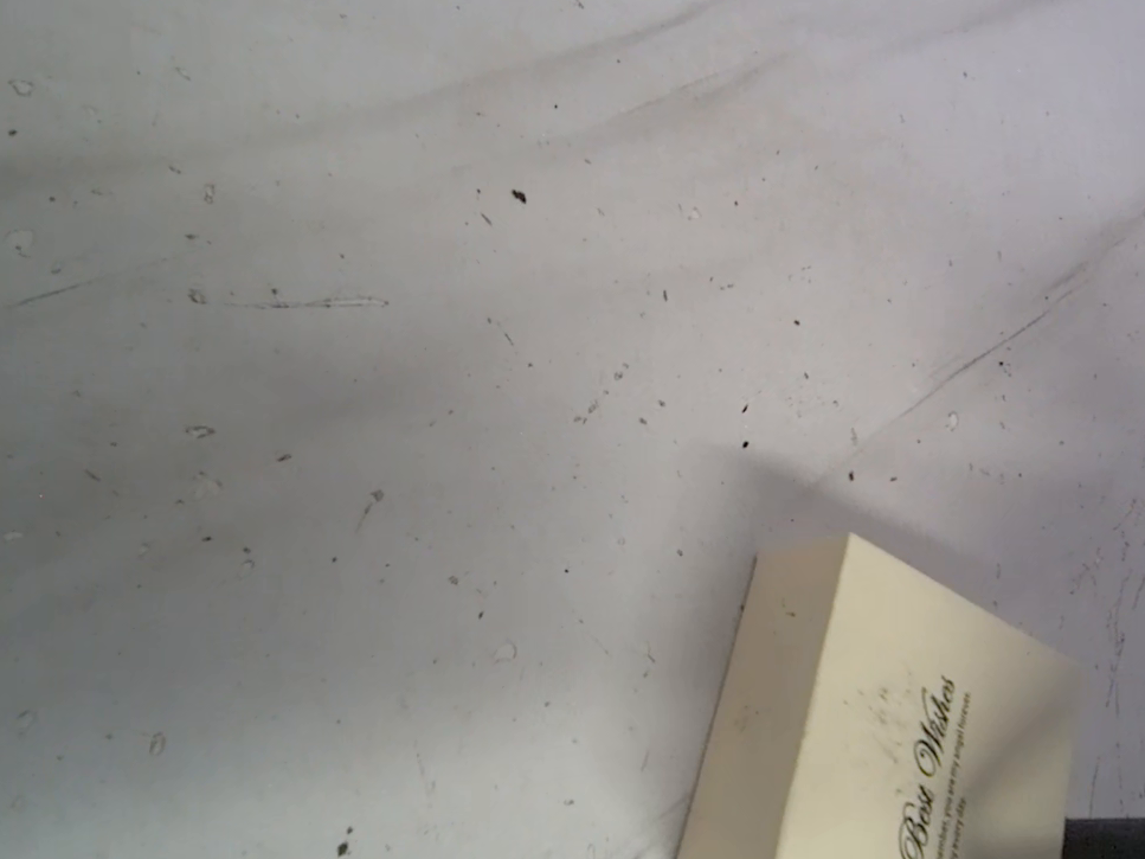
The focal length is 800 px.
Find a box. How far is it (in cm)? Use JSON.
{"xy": [887, 762], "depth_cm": 17.3}
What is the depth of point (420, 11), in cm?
19.7
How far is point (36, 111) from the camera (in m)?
0.158
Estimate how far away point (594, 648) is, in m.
0.188
